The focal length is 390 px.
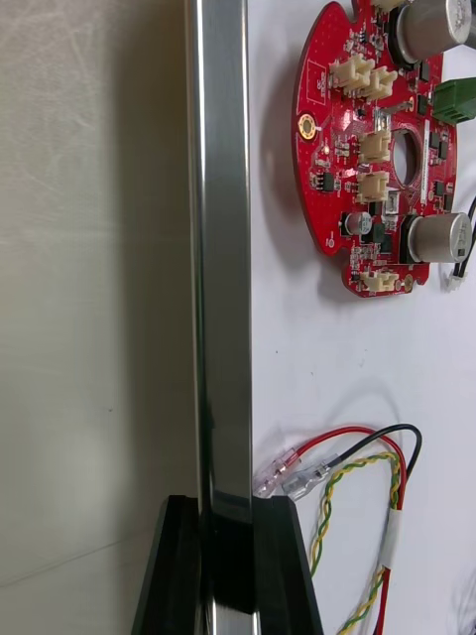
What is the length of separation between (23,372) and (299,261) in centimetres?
9.3

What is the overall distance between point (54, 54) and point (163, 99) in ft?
0.093

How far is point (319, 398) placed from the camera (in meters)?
0.151

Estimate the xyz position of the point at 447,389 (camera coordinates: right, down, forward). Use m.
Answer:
(0.104, 0.034, 0.185)

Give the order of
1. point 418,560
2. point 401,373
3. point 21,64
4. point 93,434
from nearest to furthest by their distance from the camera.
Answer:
point 21,64 → point 93,434 → point 401,373 → point 418,560

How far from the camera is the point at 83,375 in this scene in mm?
111

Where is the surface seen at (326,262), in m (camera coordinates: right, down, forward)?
(0.035, -0.020, 0.143)

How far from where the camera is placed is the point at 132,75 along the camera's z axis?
10.5 cm

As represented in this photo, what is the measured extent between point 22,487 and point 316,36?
0.157 meters

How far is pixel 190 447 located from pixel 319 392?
0.177 ft

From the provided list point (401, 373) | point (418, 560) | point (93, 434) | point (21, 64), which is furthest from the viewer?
point (418, 560)

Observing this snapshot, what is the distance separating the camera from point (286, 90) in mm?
126

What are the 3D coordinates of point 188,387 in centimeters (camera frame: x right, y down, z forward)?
(-1.3, 2.2, 12.6)

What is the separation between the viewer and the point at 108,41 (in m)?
0.101

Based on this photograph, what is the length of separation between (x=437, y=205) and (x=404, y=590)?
0.187 metres

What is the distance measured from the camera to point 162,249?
11.5 centimetres

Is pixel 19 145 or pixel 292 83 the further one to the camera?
pixel 292 83

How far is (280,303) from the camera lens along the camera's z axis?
0.136 m

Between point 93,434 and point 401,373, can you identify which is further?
point 401,373

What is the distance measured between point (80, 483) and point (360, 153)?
14.0cm

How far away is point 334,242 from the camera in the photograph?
134 mm

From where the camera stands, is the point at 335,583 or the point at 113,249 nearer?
the point at 113,249

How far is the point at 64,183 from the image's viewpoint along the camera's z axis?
10.1 cm
